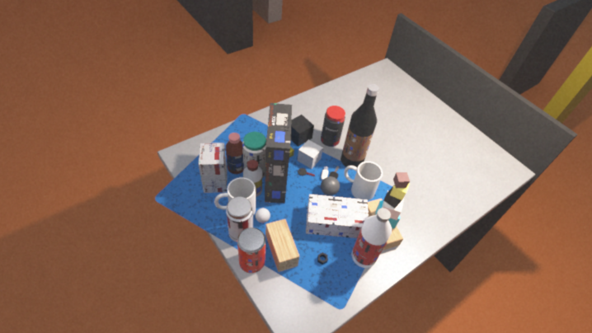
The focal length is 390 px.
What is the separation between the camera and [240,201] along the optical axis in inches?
38.09

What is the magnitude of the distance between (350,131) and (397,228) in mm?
306

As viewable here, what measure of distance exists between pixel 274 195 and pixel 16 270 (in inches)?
53.71

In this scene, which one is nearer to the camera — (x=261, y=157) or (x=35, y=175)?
(x=261, y=157)

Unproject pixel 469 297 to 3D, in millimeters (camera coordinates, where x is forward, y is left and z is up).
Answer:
(1802, -815, -614)

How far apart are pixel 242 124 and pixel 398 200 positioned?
60.4 cm

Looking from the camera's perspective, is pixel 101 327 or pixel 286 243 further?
pixel 101 327

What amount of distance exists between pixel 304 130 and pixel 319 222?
1.095 feet

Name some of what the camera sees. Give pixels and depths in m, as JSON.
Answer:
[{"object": "box", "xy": [277, 152], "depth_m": 0.957}, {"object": "cube", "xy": [309, 153], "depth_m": 1.186}, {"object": "jar", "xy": [332, 125], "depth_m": 1.201}, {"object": "block", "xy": [301, 130], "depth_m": 1.232}]

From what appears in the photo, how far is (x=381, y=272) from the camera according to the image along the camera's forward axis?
1.018m

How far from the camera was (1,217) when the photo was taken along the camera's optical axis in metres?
1.893

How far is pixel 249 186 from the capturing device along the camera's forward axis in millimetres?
1067

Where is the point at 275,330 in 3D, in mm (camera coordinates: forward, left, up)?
(909, 46, -382)

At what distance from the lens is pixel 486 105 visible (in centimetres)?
132.1

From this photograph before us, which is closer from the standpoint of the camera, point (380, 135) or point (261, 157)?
point (261, 157)

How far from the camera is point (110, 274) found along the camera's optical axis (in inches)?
69.09

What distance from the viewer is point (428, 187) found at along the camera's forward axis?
47.53 inches

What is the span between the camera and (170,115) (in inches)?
94.18
